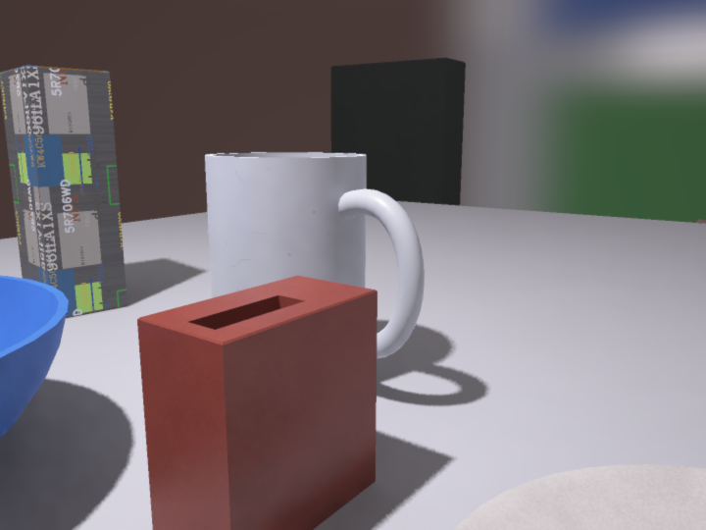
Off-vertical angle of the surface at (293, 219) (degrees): 0
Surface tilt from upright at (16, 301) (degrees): 16
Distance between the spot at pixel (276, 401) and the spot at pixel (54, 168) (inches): 10.4
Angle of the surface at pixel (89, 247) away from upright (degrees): 0
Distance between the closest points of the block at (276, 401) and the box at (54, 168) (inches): 8.6
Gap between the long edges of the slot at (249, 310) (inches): 0.4
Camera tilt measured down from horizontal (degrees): 12
